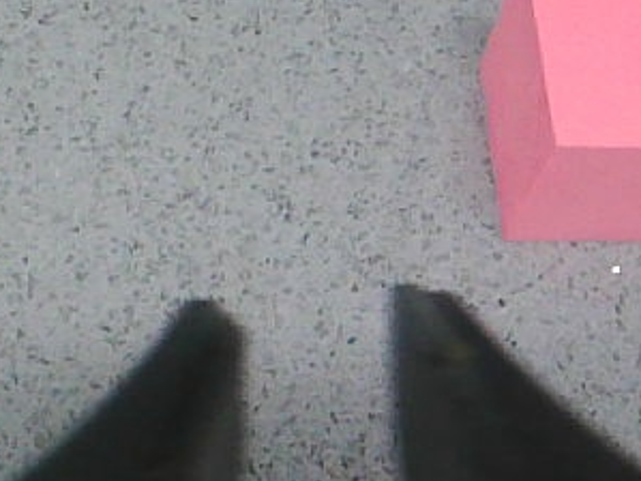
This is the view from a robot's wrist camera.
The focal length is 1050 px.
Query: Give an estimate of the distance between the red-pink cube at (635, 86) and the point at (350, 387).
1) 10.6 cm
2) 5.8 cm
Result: 1
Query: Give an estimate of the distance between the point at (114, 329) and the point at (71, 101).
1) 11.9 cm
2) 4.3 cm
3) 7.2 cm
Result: 3
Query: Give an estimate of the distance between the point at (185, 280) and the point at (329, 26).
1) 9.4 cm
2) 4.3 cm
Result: 1
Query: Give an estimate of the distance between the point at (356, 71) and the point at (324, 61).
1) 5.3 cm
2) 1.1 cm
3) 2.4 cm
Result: 2
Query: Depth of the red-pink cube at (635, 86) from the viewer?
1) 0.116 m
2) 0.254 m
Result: 2
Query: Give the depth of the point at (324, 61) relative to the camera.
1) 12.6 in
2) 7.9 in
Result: 1
